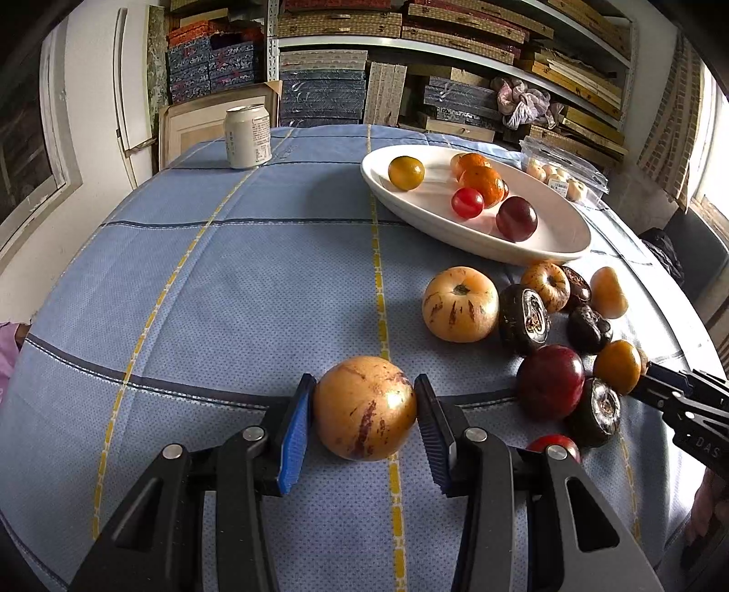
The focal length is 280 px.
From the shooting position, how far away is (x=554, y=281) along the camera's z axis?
0.16 meters

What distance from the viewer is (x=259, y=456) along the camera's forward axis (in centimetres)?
7.0

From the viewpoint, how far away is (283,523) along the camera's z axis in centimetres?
8.9

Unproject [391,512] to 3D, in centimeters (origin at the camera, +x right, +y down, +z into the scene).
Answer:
(1.1, 8.7, 9.7)

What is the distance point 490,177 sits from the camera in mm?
236

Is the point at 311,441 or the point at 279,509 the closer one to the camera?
the point at 279,509

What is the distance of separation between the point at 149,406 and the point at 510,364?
0.21m

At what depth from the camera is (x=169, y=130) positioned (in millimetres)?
892

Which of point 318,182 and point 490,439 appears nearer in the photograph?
point 490,439

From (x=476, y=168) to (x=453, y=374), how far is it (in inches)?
8.37

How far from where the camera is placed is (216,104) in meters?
0.87

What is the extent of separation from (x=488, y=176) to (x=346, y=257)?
167 mm

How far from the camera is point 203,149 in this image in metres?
0.39

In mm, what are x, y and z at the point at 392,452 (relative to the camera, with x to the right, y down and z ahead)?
(10, 56, 100)

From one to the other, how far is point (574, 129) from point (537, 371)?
1.52 metres

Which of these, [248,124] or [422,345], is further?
[248,124]

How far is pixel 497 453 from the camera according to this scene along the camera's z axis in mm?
66

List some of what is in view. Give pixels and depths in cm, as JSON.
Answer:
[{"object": "round yellow-brown striped fruit", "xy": [364, 410], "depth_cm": 9.5}, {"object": "drink can", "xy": [248, 136], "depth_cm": 29.0}, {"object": "white oval bowl", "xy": [455, 227], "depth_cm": 17.6}]
